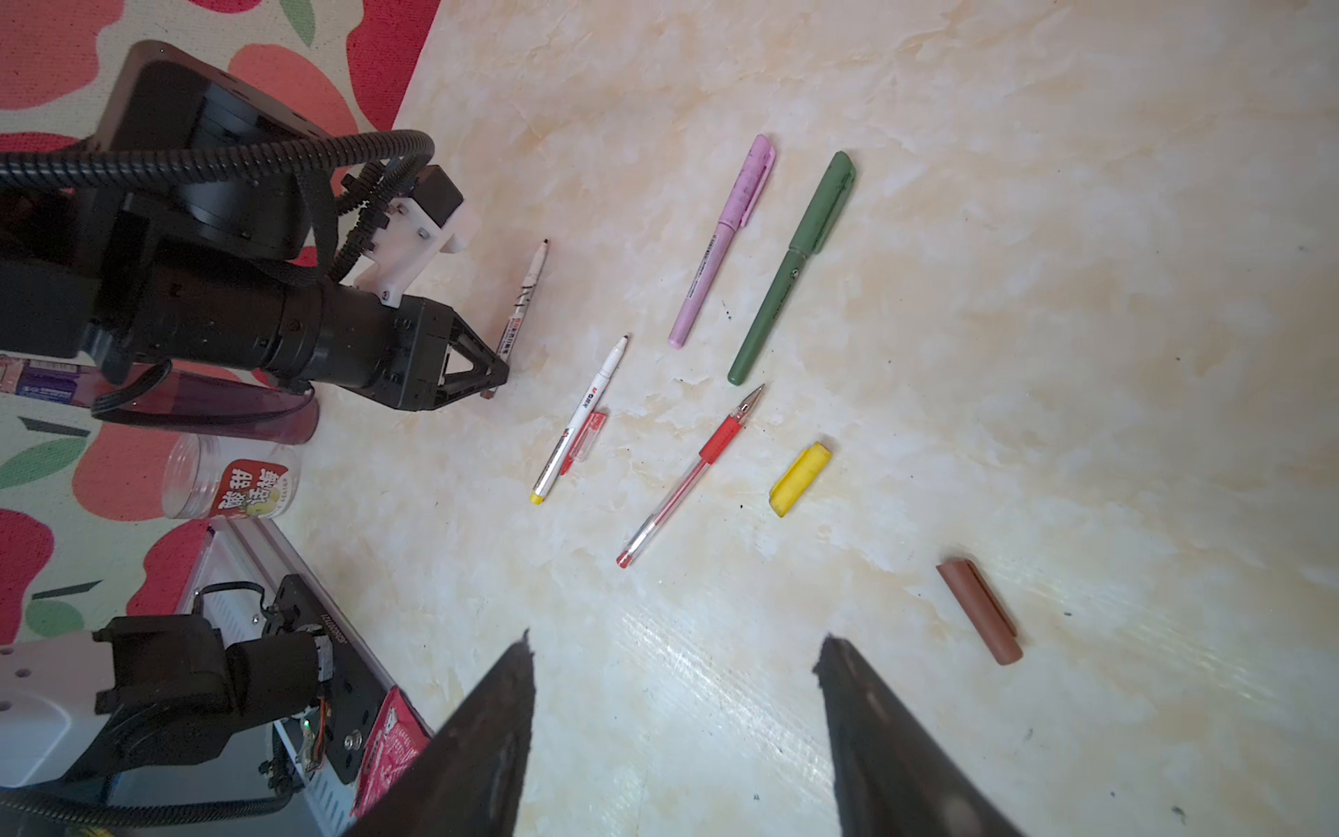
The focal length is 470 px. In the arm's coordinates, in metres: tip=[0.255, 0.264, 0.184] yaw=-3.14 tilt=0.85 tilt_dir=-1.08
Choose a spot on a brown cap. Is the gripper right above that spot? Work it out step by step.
Brown cap: at (959, 573)
Spot straight below the gripper: (830, 583)
Gap right in the image ≈ 0.058 m
Gap up in the image ≈ 0.007 m
Image right, in the arm's axes = (cos(yaw), sin(yaw)) = (cos(-3.14), sin(-3.14)) = (-1.000, -0.002)
Image up, in the arm's axes = (-sin(yaw), cos(yaw)) = (0.002, -1.000)
Move = gap right × image right + gap up × image up = 0.058 × (-1.000, -0.002) + 0.007 × (0.002, -1.000) = (-0.058, -0.007) m
New position = tip + move = (0.255, 0.264) + (-0.058, -0.007) = (0.197, 0.257) m
Distance to move = √((-0.058)² + (-0.007)²) = 0.058 m
Lined up (within 0.02 m)? 0.058 ≥ 0.02, so no
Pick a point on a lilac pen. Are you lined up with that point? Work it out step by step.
Lilac pen: at (750, 181)
Spot straight below the gripper: (830, 583)
Gap right in the image ≈ -0.026 m
Gap up in the image ≈ 0.226 m
Image right, in the arm's axes = (cos(yaw), sin(yaw)) = (cos(-3.14), sin(-3.14)) = (-1.000, -0.002)
Image up, in the arm's axes = (-sin(yaw), cos(yaw)) = (0.002, -1.000)
Move = gap right × image right + gap up × image up = -0.026 × (-1.000, -0.002) + 0.226 × (0.002, -1.000) = (0.026, -0.226) m
New position = tip + move = (0.255, 0.264) + (0.026, -0.226) = (0.281, 0.038) m
Distance to move = √(0.026² + (-0.226)²) = 0.227 m
Lined up (within 0.02 m)? 0.227 ≥ 0.02, so no
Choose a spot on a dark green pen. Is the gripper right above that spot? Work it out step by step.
Dark green pen: at (834, 187)
Spot straight below the gripper: (830, 583)
Gap right in the image ≈ 0.023 m
Gap up in the image ≈ 0.203 m
Image right, in the arm's axes = (cos(yaw), sin(yaw)) = (cos(-3.14), sin(-3.14)) = (-1.000, -0.002)
Image up, in the arm's axes = (-sin(yaw), cos(yaw)) = (0.002, -1.000)
Move = gap right × image right + gap up × image up = 0.023 × (-1.000, -0.002) + 0.203 × (0.002, -1.000) = (-0.023, -0.203) m
New position = tip + move = (0.255, 0.264) + (-0.023, -0.203) = (0.232, 0.061) m
Distance to move = √((-0.023)² + (-0.203)²) = 0.204 m
Lined up (within 0.02 m)? 0.204 ≥ 0.02, so no
